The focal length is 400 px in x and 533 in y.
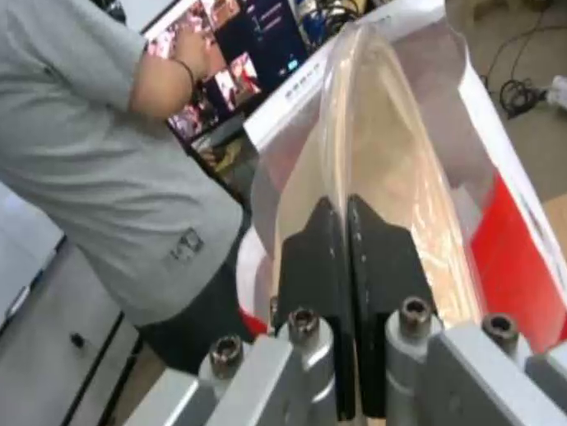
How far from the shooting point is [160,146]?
83.7 centimetres

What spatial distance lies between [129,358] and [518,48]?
2.73 m

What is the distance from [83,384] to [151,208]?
195.5 centimetres

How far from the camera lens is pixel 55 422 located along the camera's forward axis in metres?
2.30

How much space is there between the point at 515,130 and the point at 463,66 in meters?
1.68

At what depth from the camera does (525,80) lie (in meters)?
1.93

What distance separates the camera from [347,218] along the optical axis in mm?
137

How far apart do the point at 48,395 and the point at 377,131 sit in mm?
2605

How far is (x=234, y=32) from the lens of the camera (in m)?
1.31

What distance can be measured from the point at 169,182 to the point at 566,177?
148.8 cm

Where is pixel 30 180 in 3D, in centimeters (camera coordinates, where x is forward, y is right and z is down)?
(78.1, -47.9, -4.8)

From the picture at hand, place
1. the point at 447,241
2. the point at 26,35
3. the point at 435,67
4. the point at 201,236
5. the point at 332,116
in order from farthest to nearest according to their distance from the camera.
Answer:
the point at 201,236, the point at 26,35, the point at 435,67, the point at 447,241, the point at 332,116

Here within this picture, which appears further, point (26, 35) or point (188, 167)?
point (188, 167)

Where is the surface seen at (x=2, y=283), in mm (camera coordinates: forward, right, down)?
(2105, -1415, 266)

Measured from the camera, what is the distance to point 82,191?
794mm

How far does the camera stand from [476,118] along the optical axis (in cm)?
32.4

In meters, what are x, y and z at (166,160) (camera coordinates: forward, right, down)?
(0.834, -0.238, -0.082)

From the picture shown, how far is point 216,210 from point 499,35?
222.6 cm

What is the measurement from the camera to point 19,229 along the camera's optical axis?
219.8cm

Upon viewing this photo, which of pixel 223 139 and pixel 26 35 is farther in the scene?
pixel 223 139

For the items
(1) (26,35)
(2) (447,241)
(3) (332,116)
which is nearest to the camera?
(3) (332,116)

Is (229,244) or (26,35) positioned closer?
(26,35)

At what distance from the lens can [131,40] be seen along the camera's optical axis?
74.7 centimetres
